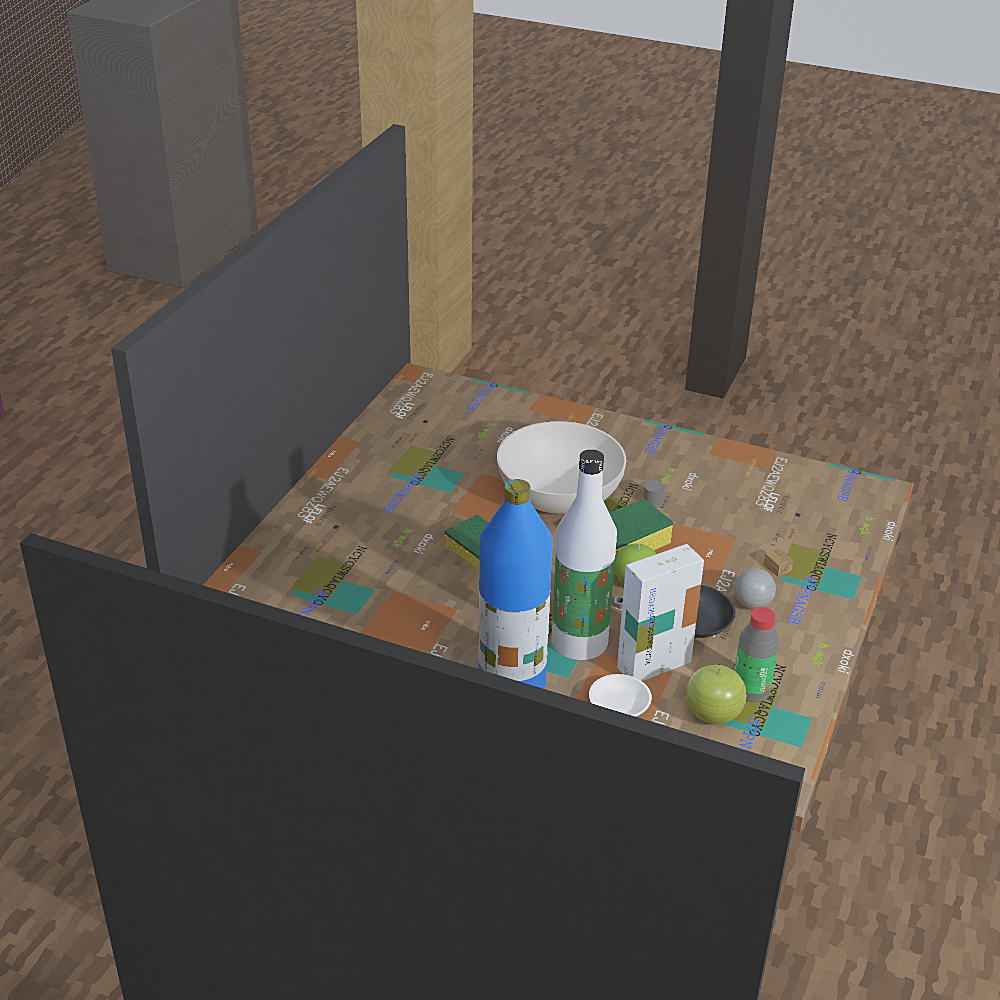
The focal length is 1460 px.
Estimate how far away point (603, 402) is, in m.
3.97
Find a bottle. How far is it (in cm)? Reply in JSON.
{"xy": [584, 567], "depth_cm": 183.9}
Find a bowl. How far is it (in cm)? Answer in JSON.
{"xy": [621, 694], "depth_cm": 187.6}
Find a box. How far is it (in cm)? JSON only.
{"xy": [659, 612], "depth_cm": 184.1}
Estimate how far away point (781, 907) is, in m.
2.63
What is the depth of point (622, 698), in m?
1.87
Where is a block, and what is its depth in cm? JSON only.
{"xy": [778, 562], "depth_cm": 207.1}
